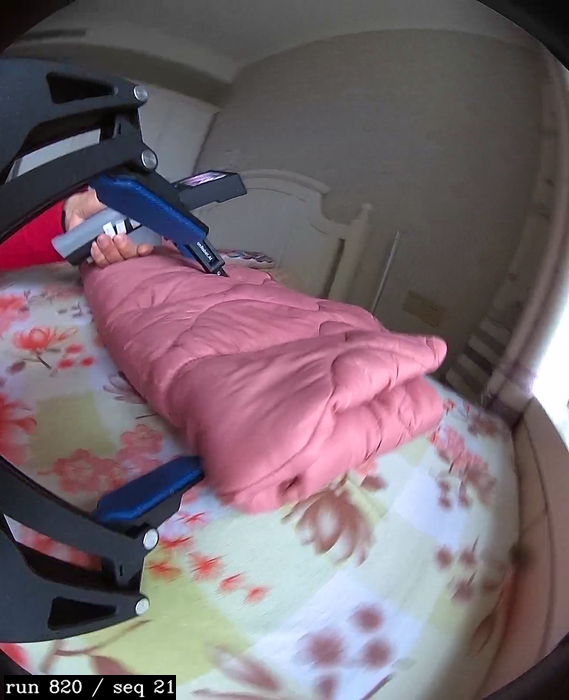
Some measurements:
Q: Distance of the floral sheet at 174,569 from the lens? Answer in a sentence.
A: The floral sheet at 174,569 lies at roughly 7.5 cm from the camera.
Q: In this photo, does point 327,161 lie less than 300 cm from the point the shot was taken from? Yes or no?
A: Yes.
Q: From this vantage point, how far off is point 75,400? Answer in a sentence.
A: Point 75,400 lies at roughly 14.2 cm from the camera.
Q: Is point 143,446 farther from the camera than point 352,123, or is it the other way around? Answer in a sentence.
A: Comparing point 352,123 and point 143,446, the more distant object is point 352,123.
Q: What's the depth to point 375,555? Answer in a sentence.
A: The distance between the lens and point 375,555 is 9.7 cm.
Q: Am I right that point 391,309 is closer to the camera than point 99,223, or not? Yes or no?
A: No.
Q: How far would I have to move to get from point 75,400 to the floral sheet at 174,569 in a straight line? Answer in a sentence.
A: distance from point 75,400 to the floral sheet at 174,569 is roughly 12.8 cm
